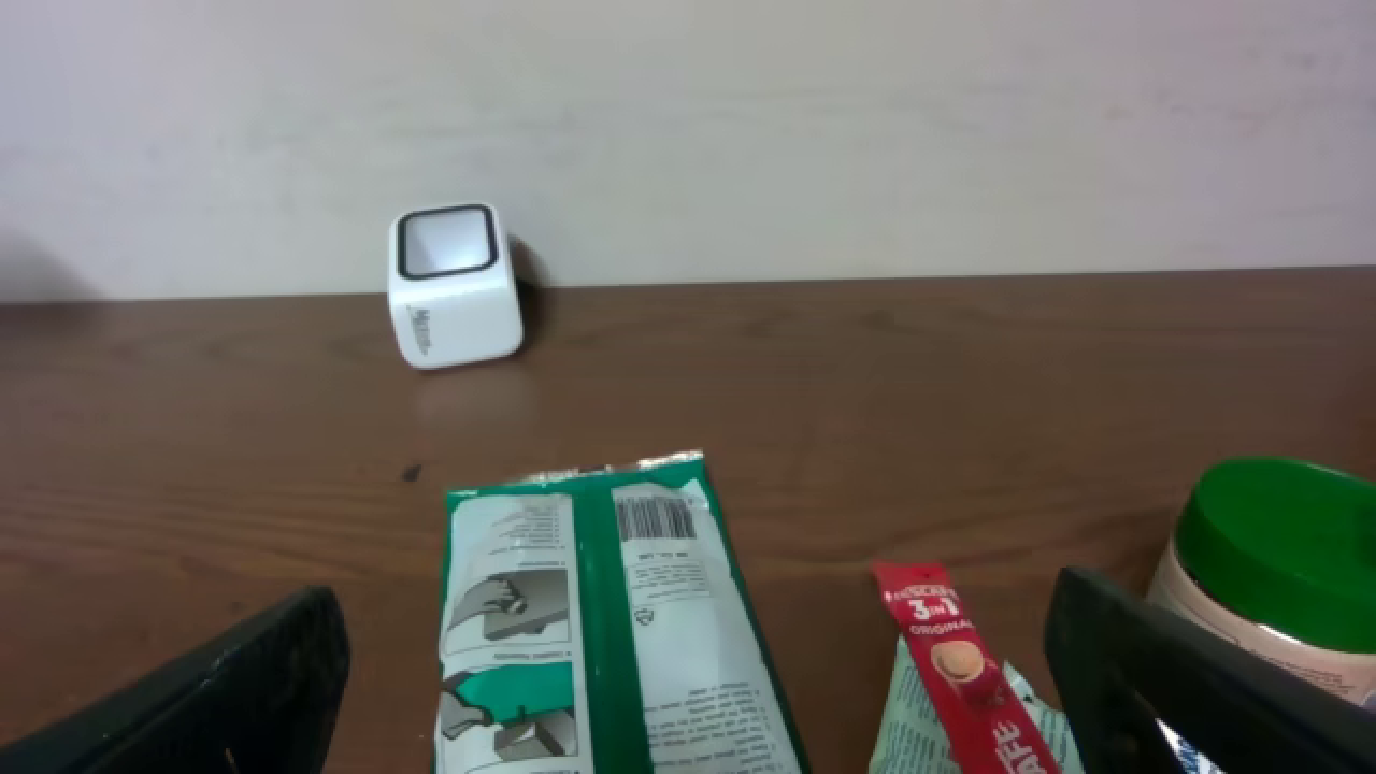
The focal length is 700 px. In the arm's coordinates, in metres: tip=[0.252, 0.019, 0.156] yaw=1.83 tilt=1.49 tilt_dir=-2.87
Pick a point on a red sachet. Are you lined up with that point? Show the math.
Red sachet: at (992, 729)
Going straight down, the gripper lands: below the image
Error right in the image ≈ 0.088 m
Error up in the image ≈ 0.073 m
Image right, in the arm's axes = (cos(yaw), sin(yaw)) = (cos(1.83), sin(1.83)) = (-0.256, 0.967)
Image up, in the arm's axes = (-sin(yaw), cos(yaw)) = (-0.967, -0.256)
Move = error right * image right + error up * image up = 0.088 * (-0.256, 0.967) + 0.073 * (-0.967, -0.256) = (-0.093, 0.066) m
New position = tip + move = (0.252, 0.019) + (-0.093, 0.066) = (0.159, 0.085) m
Length of the move = sqrt((-0.093)^2 + 0.066^2) = 0.114 m
Lined up (within 0.02 m)? 0.114 >= 0.02, so no
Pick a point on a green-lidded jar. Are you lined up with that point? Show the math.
Green-lidded jar: at (1269, 562)
Going straight down, the gripper lands: below the image
Error right in the image ≈ 0.170 m
Error up in the image ≈ 0.090 m
Image right, in the arm's axes = (cos(yaw), sin(yaw)) = (cos(1.83), sin(1.83)) = (-0.256, 0.967)
Image up, in the arm's axes = (-sin(yaw), cos(yaw)) = (-0.967, -0.256)
Move = error right * image right + error up * image up = 0.170 * (-0.256, 0.967) + 0.090 * (-0.967, -0.256) = (-0.131, 0.141) m
New position = tip + move = (0.252, 0.019) + (-0.131, 0.141) = (0.121, 0.160) m
Length of the move = sqrt((-0.131)^2 + 0.141^2) = 0.192 m
Lined up (within 0.02 m)? 0.192 >= 0.02, so no
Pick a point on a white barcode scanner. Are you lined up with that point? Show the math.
White barcode scanner: at (452, 278)
Going straight down, the gripper lands: below the image
Error right in the image ≈ -0.171 m
Error up in the image ≈ 0.396 m
Image right, in the arm's axes = (cos(yaw), sin(yaw)) = (cos(1.83), sin(1.83)) = (-0.256, 0.967)
Image up, in the arm's axes = (-sin(yaw), cos(yaw)) = (-0.967, -0.256)
Move = error right * image right + error up * image up = -0.171 * (-0.256, 0.967) + 0.396 * (-0.967, -0.256) = (-0.339, -0.267) m
New position = tip + move = (0.252, 0.019) + (-0.339, -0.267) = (-0.087, -0.248) m
Length of the move = sqrt((-0.339)^2 + (-0.267)^2) = 0.432 m
Lined up (within 0.02 m)? 0.432 >= 0.02, so no
